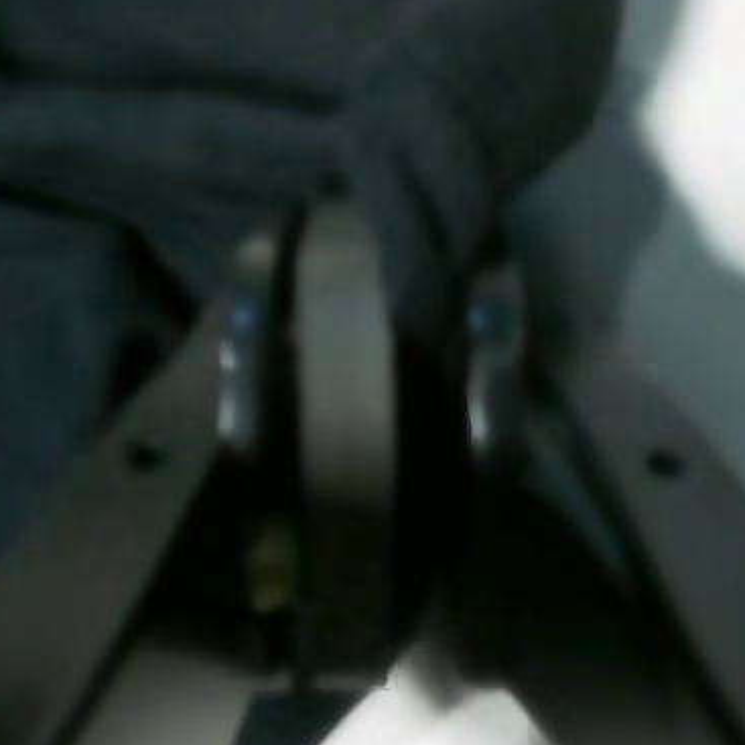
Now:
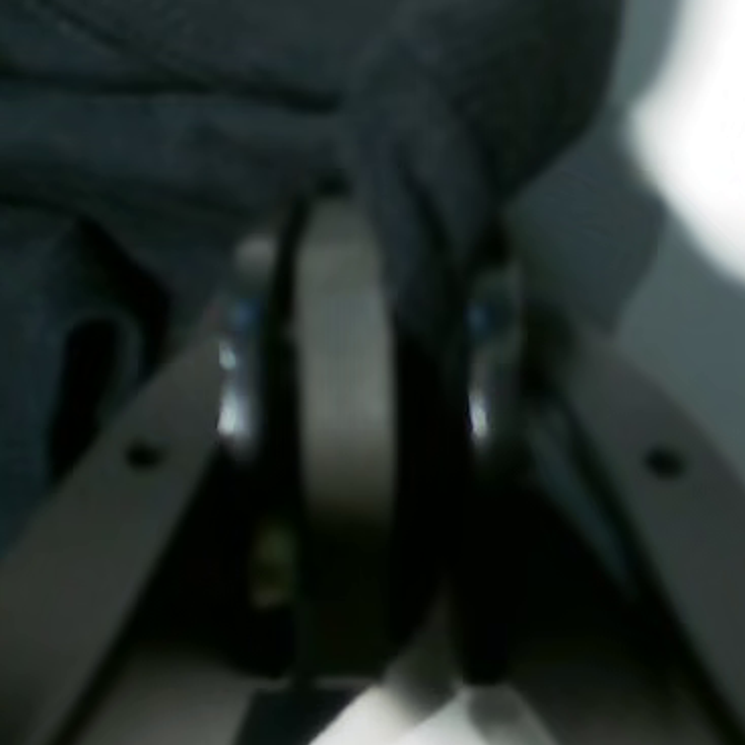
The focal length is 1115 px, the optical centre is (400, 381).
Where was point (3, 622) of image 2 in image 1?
on the gripper
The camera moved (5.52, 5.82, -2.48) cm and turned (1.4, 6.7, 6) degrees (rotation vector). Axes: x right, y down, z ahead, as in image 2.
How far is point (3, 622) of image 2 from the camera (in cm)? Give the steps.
In image 1: it moves with the camera, so can't triangulate
Depth by eye ≈ 6.8 cm
